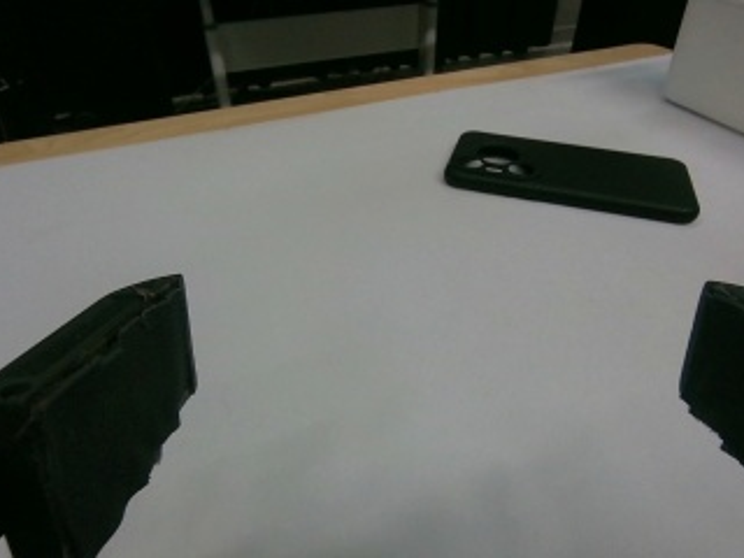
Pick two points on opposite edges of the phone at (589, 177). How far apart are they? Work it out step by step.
Real size ≈ 16.0 cm
Edges: (452, 155), (693, 194)
Size in pixels = √((693 − 452)² + (194 − 155)²) = 244 px
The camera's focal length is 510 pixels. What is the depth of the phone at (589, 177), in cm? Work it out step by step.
Distance = focal length × real size ÷ size in pixels = 510 × 16.0 ÷ 244 = 33.4 cm
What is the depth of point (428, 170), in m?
0.363
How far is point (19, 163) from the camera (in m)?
0.366
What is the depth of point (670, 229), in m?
0.311
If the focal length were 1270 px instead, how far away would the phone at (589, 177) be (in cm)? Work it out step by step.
Distance = focal length × real size ÷ size in pixels = 1270 × 16.0 ÷ 244 = 83.3 cm
